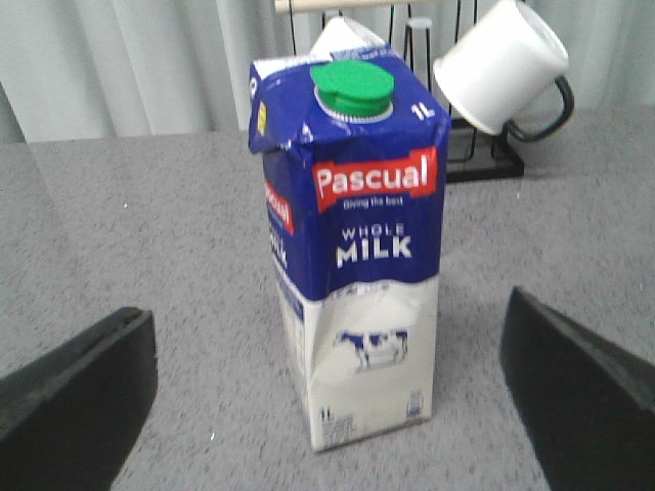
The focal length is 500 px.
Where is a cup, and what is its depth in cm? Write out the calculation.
Pixel: (510, 55)
Edges: (469, 32), (558, 127)
Size in pixels = √((558 − 469)² + (127 − 32)²) = 130 px
Physical size ≈ 11.9 cm
Distance from the camera = focal length × physical size ÷ size in pixels = 500 × 11.9 ÷ 130 = 45.8 cm
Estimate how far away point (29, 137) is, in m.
0.69
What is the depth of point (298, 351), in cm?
26.0
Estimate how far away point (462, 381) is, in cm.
32.5
